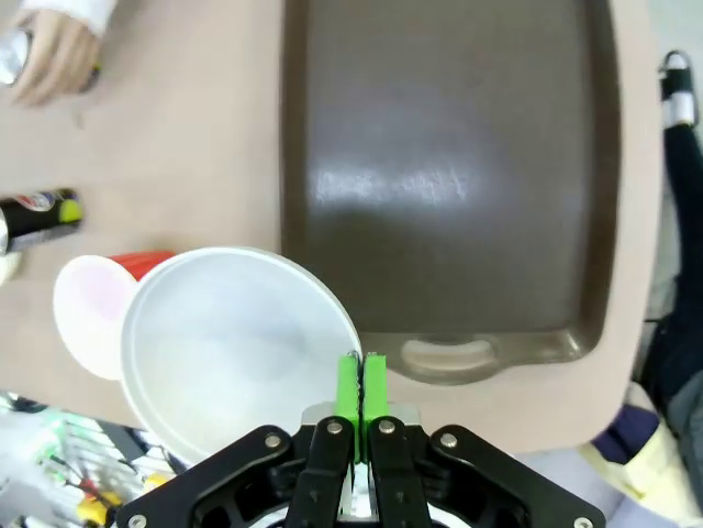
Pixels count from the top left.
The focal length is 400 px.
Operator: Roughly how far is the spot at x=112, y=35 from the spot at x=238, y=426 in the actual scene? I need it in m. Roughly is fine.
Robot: 0.39 m.
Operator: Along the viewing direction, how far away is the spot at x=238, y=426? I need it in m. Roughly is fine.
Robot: 0.19 m.
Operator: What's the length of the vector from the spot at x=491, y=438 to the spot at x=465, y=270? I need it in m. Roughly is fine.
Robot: 0.19 m.
